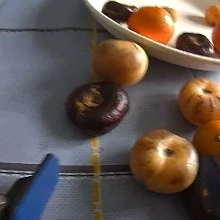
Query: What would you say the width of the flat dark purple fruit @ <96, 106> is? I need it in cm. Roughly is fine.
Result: 5 cm or so.
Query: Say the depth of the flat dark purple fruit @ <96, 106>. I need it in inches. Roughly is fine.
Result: 6 in or so.
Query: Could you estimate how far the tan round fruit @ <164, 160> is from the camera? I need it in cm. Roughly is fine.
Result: About 13 cm from the camera.
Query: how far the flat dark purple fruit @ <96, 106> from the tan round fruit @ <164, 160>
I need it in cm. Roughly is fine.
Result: I'd say 6 cm.
